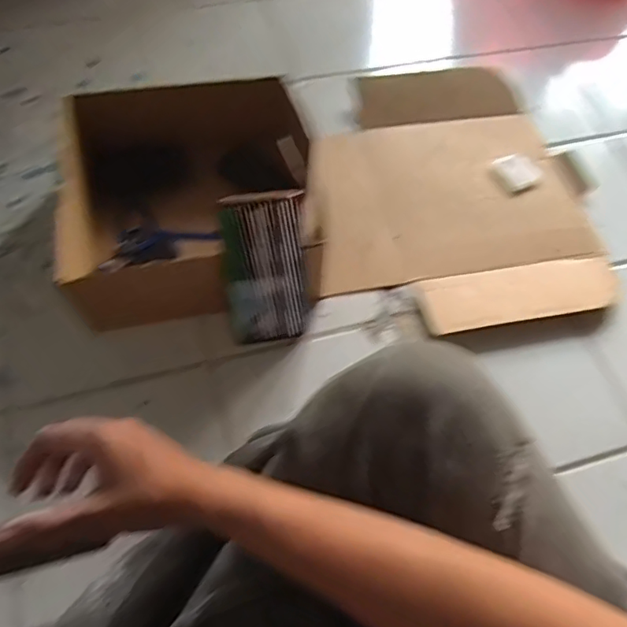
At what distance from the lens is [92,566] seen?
49.7 centimetres

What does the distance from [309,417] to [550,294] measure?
1.308 ft

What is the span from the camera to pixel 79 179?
0.575 m

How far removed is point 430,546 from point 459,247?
43.9 centimetres

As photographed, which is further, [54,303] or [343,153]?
[343,153]

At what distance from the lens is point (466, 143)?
749mm

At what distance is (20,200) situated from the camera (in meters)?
0.669

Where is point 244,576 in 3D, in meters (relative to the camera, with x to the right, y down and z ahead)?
(-0.046, 0.174, 0.369)

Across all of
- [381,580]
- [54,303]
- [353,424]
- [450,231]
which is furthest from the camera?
[450,231]

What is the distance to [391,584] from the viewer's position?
28.3cm

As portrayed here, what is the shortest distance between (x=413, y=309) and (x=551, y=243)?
20.3 centimetres

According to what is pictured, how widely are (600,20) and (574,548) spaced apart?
3.791ft

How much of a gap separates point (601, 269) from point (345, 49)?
55.5cm

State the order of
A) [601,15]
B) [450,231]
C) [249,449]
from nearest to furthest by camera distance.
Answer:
[249,449]
[450,231]
[601,15]

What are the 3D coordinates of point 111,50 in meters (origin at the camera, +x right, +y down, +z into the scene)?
(-0.292, -0.381, 0.808)

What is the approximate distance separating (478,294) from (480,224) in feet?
0.348

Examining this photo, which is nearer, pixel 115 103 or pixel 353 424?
pixel 353 424

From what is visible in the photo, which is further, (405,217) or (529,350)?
(405,217)

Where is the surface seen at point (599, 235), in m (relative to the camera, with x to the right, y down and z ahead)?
(0.360, -0.099, 0.703)

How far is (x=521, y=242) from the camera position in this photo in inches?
26.46

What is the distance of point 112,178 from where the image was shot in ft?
2.208

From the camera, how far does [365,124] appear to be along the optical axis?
758mm

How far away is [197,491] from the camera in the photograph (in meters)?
0.328
